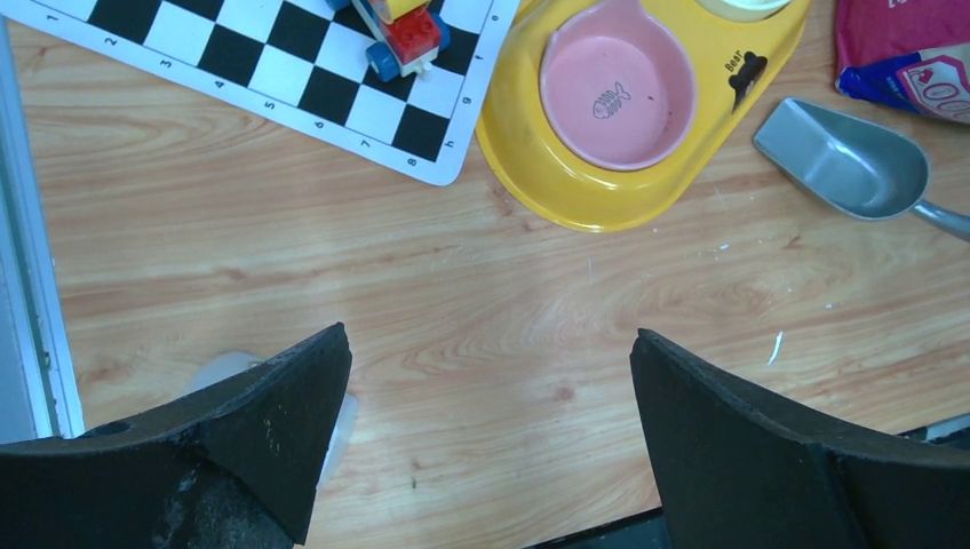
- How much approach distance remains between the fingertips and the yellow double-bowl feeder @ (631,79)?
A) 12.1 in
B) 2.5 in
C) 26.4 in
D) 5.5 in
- A) 12.1 in
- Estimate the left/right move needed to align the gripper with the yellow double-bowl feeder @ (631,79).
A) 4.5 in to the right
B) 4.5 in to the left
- A) 4.5 in to the right
